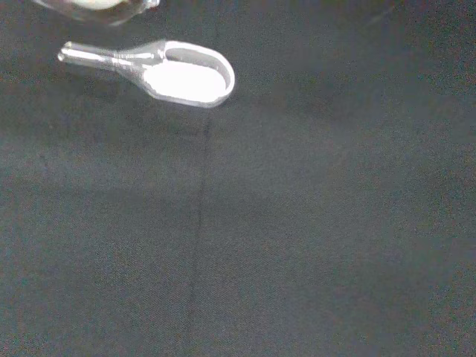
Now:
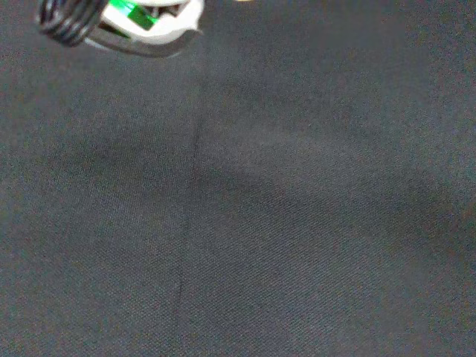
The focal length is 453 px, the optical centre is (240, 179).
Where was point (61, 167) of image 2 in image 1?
[125, 147]
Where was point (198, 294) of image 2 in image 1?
[211, 224]
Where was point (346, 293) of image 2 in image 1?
[301, 224]
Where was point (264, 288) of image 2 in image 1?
[251, 221]
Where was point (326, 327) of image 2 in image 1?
[288, 244]
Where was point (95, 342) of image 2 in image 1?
[153, 249]
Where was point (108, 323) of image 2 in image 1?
[160, 239]
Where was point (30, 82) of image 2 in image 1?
[100, 90]
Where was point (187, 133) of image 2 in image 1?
[203, 123]
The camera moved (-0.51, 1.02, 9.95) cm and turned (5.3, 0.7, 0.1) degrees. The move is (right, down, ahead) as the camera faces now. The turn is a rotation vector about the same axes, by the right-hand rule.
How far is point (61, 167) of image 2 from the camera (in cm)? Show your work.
Same point in image 1: (125, 147)
Lens distortion: small
Corrected for the turn = (125, 147) rotated by (-5.3, -0.7, -0.1) degrees = (119, 189)
Shift in x = 119 − 61 = 58 px
Pixels from centre = 119 − 240 = -121 px
Depth = (focal length × move right − pixels from centre × move ahead) ÷ shift = (453 × (-0.51) − (-121) × 9.95) ÷ 58 = (-231.03 − (-1203.95)) ÷ 58 = 972.92 ÷ 58 = 16.8 cm
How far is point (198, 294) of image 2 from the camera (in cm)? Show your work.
Same point in image 1: (211, 224)
Lens distortion: small
Corrected for the turn = (211, 224) rotated by (-5.3, -0.7, -0.1) degrees = (205, 267)
Shift in y = 267 − 294 = -27 px
Pixels from centre = 267 − 179 = 88 px
Depth = (focal length × move down − pixels from centre × move ahead) ÷ shift = (453 × 1.02 − 88 × 9.95) ÷ (-27) = (462.06 − 875.6) ÷ (-27) = -413.54 ÷ (-27) = 15.3 cm
